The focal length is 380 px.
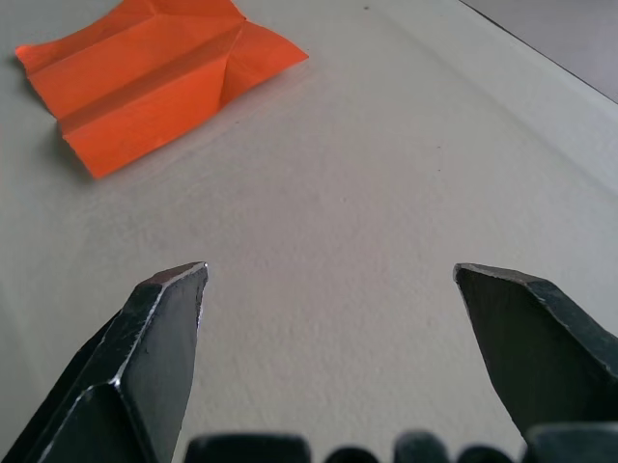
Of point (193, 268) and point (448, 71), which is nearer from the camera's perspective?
point (193, 268)

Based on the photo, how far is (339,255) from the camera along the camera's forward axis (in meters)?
0.185

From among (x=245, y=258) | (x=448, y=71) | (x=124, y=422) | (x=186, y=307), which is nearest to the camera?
(x=124, y=422)

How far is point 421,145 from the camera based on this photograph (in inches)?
8.54

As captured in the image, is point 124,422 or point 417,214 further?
point 417,214

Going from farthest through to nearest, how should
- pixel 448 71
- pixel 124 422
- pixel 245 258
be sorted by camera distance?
pixel 448 71, pixel 245 258, pixel 124 422

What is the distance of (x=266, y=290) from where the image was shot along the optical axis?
0.176 meters

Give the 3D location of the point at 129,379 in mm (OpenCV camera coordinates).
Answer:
(-29, 24, 60)

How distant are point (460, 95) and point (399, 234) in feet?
0.360

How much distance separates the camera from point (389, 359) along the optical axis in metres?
0.164

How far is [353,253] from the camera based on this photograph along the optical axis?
0.186m

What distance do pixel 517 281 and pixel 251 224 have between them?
135 mm

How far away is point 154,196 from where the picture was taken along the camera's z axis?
0.200m

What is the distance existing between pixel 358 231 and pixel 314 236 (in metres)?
0.023

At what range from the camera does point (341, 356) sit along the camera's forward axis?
0.165 m

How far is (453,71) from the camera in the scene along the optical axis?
24.8 centimetres

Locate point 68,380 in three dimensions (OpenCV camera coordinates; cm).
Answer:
(-3.7, 2.3, 5.8)

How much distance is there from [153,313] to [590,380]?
0.242 ft

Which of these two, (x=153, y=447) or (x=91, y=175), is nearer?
(x=153, y=447)

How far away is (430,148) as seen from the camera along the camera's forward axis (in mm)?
216

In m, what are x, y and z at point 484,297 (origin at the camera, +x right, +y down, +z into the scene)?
(0.042, 0.017, 0.091)

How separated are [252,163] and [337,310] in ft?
0.308
